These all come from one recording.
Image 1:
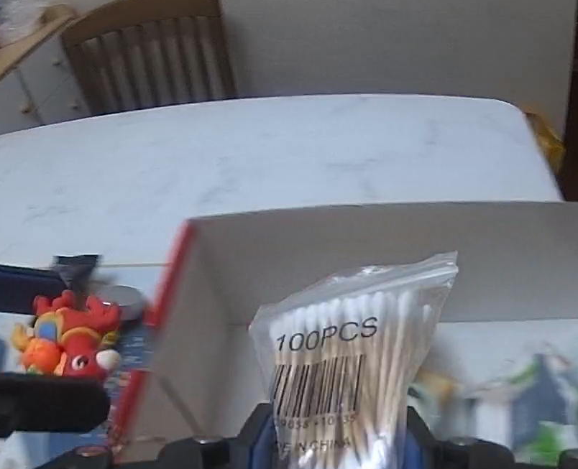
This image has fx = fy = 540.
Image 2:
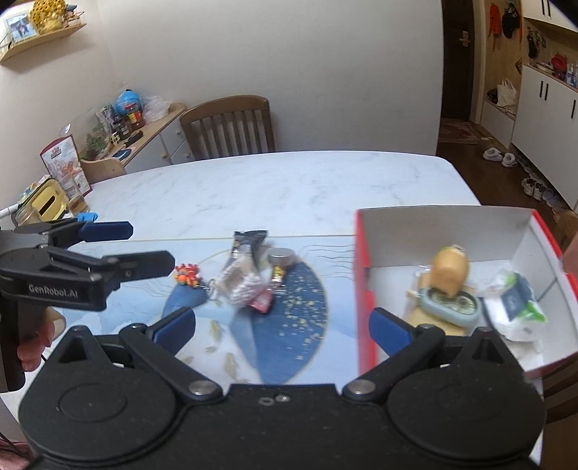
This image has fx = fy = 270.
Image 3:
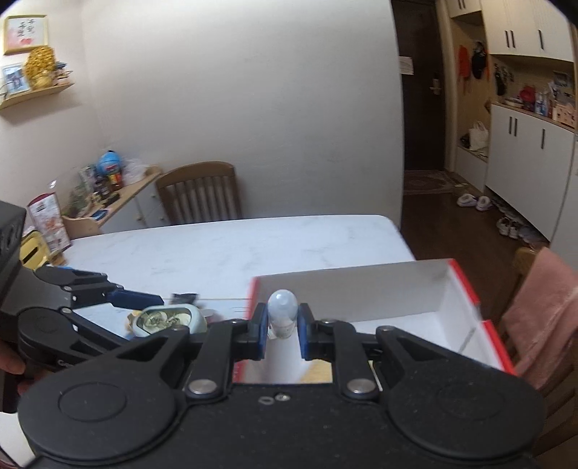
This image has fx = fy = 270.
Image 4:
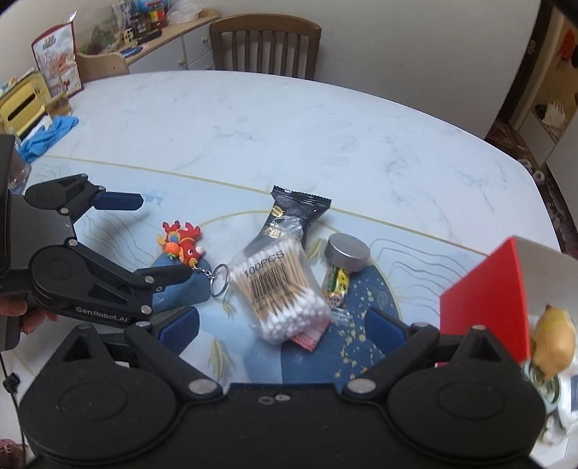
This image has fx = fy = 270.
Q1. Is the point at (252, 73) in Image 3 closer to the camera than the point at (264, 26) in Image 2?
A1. No

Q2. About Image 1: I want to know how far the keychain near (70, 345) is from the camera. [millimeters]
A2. 166 millimetres

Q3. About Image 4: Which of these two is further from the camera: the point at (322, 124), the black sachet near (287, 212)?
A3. The point at (322, 124)

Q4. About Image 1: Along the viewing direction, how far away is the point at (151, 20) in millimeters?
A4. 1255 millimetres

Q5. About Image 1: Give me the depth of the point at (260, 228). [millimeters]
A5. 344 millimetres

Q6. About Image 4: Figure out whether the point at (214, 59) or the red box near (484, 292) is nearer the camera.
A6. The red box near (484, 292)

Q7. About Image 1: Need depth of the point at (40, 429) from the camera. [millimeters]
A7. 131 millimetres

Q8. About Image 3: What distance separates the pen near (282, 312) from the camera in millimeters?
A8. 128 millimetres

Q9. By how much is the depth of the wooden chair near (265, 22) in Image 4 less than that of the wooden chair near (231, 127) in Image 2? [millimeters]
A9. 461 millimetres

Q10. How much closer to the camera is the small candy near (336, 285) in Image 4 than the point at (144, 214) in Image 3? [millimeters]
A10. 972 millimetres

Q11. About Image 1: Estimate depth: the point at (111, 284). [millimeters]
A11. 483 millimetres

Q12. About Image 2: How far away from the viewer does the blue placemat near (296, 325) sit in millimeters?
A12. 340 millimetres

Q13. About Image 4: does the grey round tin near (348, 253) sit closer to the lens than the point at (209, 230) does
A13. Yes

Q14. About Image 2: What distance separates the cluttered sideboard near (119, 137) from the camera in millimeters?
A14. 1024 millimetres

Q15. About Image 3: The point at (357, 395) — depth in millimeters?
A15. 53 millimetres

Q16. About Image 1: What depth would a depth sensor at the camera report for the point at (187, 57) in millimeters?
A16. 1337 millimetres

